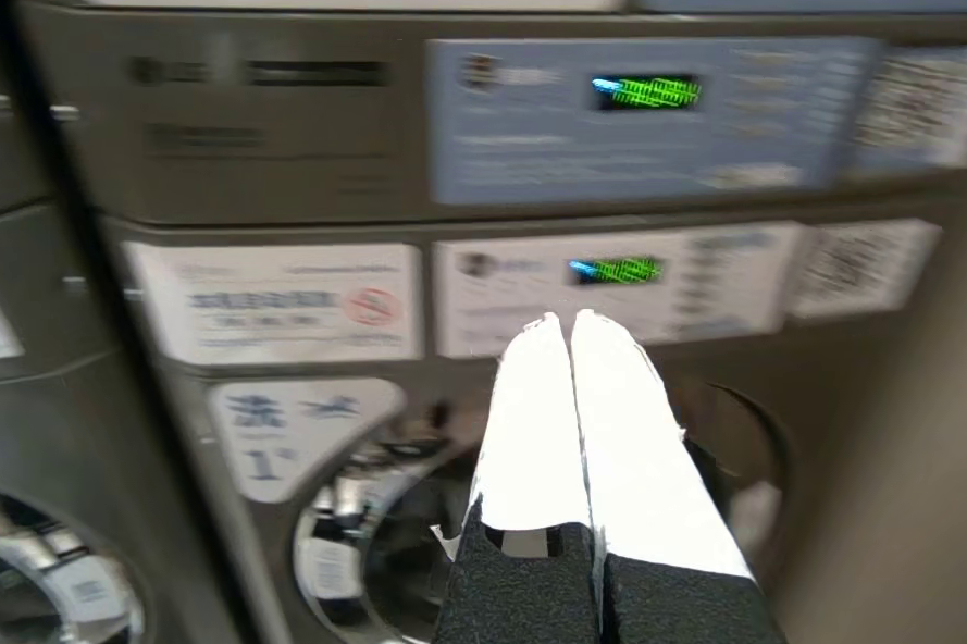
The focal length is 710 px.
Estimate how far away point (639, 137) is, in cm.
48.3
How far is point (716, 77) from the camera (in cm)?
46.6
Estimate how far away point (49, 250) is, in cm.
51.1
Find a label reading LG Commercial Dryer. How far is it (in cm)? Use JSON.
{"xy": [272, 304], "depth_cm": 51.7}
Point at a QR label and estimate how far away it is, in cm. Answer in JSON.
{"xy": [867, 260], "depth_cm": 62.1}
